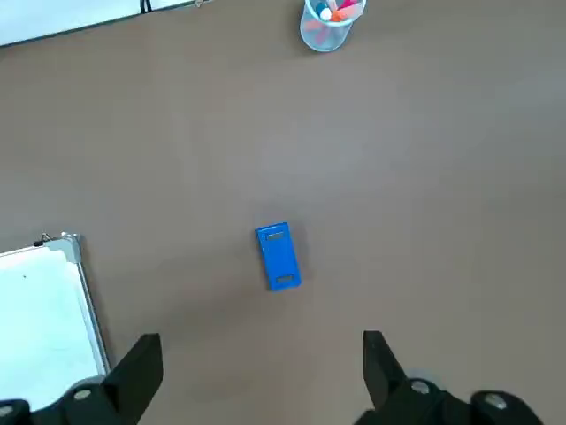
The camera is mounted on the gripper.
Query: What size is the eraser along its longest edge?
Result: roughly 4.3 inches
Query: gripper aperture needed for the eraser?
Result: roughly 2.2 inches
Query: What distance separates the eraser from the camera?
Result: roughly 22.2 inches
